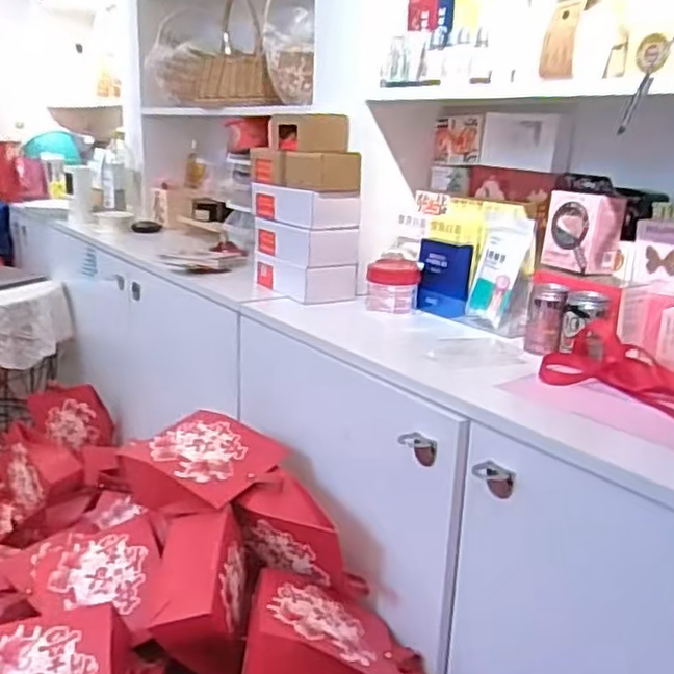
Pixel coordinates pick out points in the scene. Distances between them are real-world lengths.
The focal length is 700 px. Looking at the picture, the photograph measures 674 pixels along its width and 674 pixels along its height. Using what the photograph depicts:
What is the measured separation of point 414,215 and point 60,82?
74.70 inches

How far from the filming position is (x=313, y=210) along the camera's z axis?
1112 mm

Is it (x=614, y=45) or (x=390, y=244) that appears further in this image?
(x=390, y=244)

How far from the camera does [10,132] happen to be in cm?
257.8

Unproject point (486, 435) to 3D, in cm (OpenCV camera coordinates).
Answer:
(15.5, 10.2, 72.8)

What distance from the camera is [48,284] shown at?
1847mm

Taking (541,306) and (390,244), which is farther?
(390,244)

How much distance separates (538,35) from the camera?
88.4 cm

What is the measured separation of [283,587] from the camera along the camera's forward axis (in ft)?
2.737

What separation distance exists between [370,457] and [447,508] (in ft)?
0.475

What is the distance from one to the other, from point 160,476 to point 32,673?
26.4 cm

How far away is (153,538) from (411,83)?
75.0 cm

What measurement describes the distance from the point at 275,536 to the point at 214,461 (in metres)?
0.128

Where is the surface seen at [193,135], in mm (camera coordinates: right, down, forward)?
(-375, -527, 1838)

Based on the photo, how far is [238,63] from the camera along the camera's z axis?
57.19 inches

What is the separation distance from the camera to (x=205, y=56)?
1529mm

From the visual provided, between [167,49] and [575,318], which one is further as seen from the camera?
[167,49]

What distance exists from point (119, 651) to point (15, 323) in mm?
1206

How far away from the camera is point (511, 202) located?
3.561 feet

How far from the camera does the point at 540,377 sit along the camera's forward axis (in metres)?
0.820

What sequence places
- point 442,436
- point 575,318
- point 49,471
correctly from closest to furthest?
1. point 442,436
2. point 575,318
3. point 49,471

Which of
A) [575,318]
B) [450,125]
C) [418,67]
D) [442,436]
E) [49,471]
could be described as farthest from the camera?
[49,471]

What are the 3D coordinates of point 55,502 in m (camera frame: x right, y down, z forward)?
(-0.546, 0.322, 1.362)
